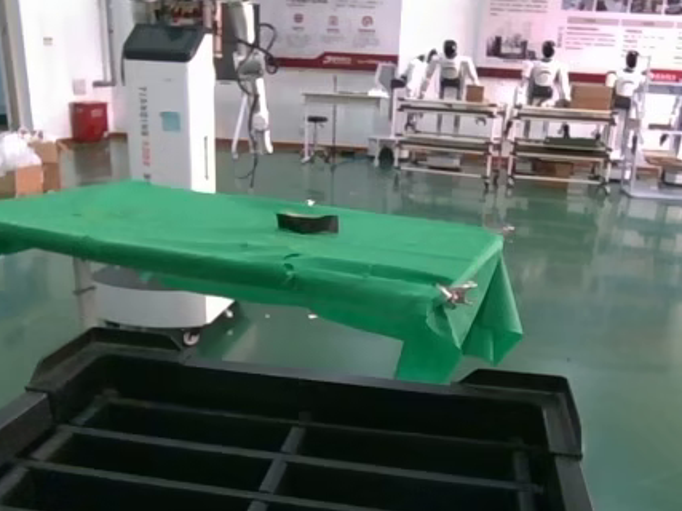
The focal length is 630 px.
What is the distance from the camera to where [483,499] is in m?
0.347

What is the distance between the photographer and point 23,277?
314.6 cm

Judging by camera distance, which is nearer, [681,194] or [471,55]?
[681,194]

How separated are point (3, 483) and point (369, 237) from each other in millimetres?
1067

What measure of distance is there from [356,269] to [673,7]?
657.7cm

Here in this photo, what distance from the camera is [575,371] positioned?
2.465m

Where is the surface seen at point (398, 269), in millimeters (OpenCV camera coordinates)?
(105, 25, 1125)

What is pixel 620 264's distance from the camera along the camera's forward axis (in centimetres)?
390.4

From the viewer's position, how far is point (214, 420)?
405 mm

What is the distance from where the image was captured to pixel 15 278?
3113 mm

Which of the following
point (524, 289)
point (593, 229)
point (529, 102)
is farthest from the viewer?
point (529, 102)

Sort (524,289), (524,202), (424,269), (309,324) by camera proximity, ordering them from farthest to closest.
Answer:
(524,202) > (524,289) > (309,324) > (424,269)

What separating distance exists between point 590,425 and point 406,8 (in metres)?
5.822

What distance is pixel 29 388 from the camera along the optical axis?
380 millimetres

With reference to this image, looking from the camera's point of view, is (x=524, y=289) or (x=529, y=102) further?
(x=529, y=102)

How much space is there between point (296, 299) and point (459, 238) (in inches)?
17.26

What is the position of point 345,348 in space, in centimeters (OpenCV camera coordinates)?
(2.1, 37.0, 246.1)

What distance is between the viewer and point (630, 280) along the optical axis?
359.3cm

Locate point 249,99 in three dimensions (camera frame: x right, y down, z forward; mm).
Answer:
(-368, -633, 2626)

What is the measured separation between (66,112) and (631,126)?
600.8 cm

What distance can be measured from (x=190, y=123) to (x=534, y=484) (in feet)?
7.099

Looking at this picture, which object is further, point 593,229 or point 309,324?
point 593,229

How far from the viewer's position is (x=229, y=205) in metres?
1.616
